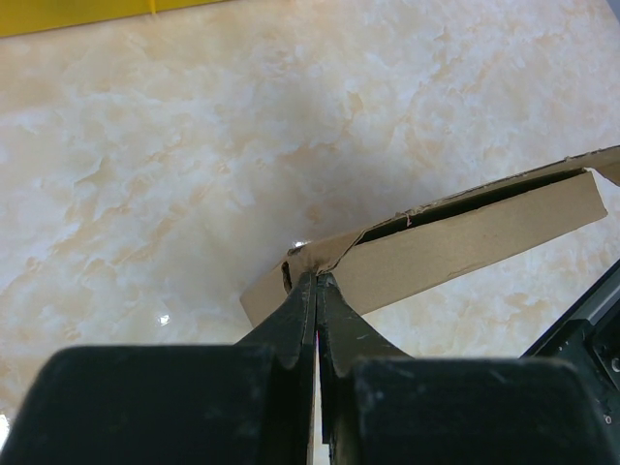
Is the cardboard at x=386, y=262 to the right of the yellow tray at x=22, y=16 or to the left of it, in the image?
Right.
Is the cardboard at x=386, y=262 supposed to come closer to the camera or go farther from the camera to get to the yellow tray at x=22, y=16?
Farther.
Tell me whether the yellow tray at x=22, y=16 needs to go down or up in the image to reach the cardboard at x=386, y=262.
Down.
